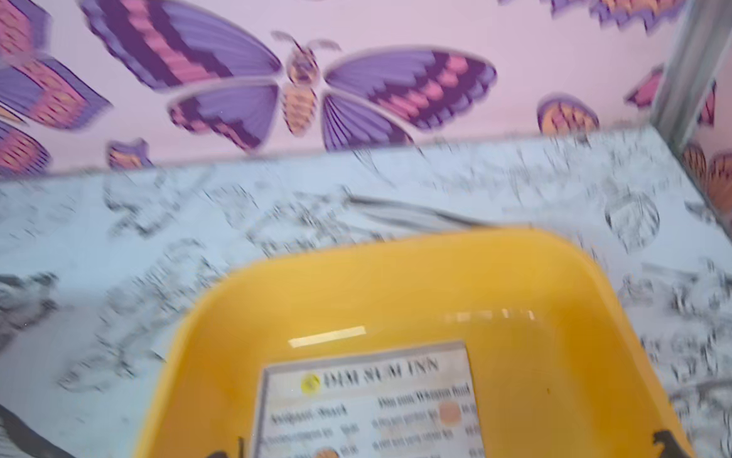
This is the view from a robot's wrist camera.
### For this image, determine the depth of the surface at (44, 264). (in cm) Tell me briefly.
Approximately 42.4 cm.

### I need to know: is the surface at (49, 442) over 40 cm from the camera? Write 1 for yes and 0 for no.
0

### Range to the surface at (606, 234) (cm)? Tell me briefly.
I'd say 33.2 cm.

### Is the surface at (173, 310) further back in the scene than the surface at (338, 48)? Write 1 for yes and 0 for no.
0

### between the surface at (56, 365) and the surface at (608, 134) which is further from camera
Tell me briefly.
The surface at (608, 134), it's more distant.

